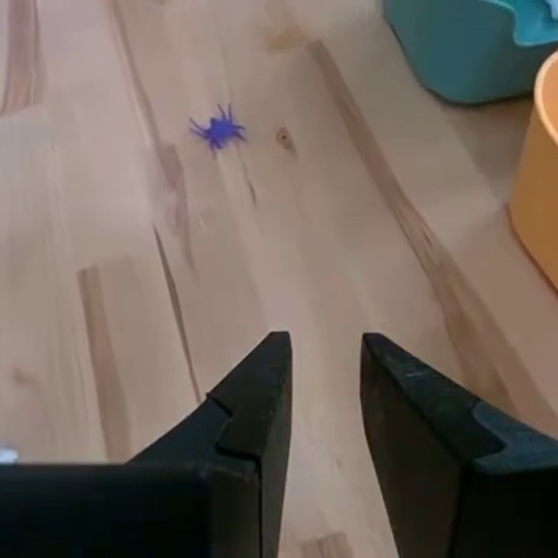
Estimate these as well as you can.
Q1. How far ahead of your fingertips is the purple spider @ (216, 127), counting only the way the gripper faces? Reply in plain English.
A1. To be level with the purple spider @ (216, 127), the gripper must still advance 0.211 meters.

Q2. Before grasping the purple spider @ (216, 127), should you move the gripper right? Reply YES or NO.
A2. NO

